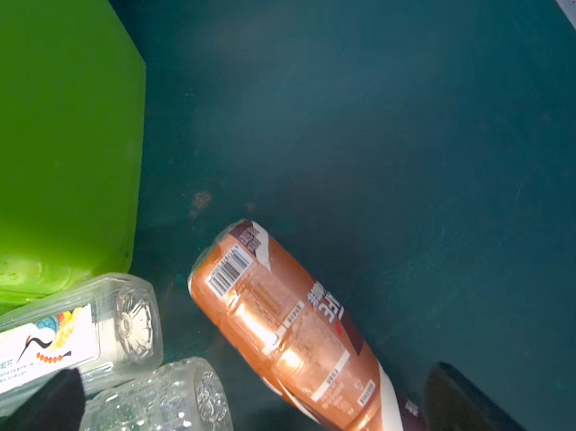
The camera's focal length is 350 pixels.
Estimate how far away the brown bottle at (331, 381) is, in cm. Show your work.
Actual span ≈ 4.7 cm
Endpoints: (300, 410), (370, 347)
Apparent span = √((370 − 300)² + (410 − 347)²) = 94 px
Distance = focal length × actual span / apparent span = 350 × 4.7 / 94 = 17.5 cm
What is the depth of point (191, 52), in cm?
33.7
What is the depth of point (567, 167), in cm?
22.3
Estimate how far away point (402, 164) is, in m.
0.249
